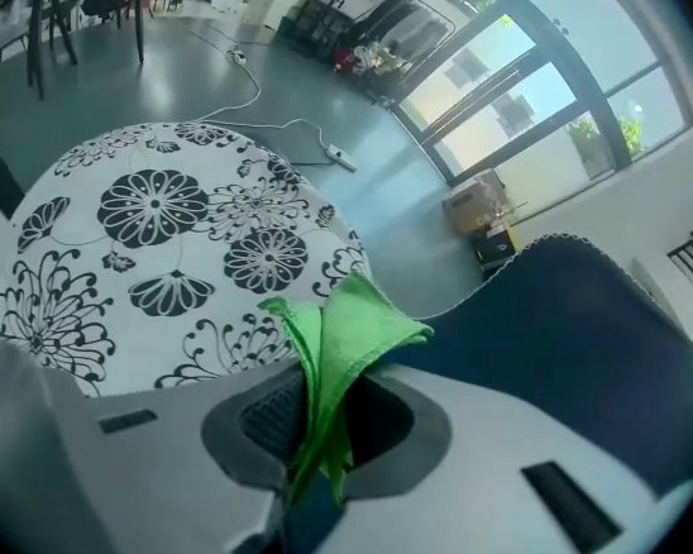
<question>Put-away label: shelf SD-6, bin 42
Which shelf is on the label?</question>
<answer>The label says shelf SD-6.</answer>
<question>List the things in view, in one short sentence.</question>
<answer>In view are a gripper, a cloth, a flower-patterned surface, a dark blue chair-like surface, a white power strip with a cord, a cardboard box and glass doors.</answer>
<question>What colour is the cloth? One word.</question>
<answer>Green</answer>
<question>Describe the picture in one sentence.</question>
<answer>A gripper holds a green cloth above a white surface with a black floral pattern, beside a dark blue curved surface, in a room with a shiny floor and large glass doors.</answer>
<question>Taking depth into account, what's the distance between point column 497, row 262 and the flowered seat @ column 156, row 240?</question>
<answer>2.99 m.</answer>
